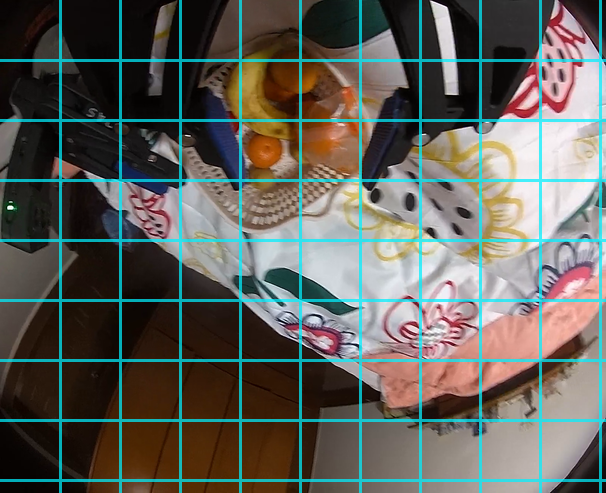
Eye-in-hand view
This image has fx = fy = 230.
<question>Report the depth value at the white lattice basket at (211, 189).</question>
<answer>0.215 metres</answer>
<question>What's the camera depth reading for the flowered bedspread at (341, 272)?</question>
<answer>0.318 metres</answer>
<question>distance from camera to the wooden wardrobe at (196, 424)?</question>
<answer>1.078 metres</answer>
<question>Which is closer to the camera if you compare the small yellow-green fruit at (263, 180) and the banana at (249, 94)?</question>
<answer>The banana</answer>
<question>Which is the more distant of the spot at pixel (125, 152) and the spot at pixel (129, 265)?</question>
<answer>The spot at pixel (129, 265)</answer>
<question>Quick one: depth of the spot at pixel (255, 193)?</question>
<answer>0.258 metres</answer>
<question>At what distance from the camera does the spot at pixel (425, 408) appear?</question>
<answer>1.683 metres</answer>
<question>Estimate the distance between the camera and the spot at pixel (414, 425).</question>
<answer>1.561 metres</answer>
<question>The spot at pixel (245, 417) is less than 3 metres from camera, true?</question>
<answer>Yep</answer>
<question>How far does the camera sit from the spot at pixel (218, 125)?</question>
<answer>0.078 metres</answer>
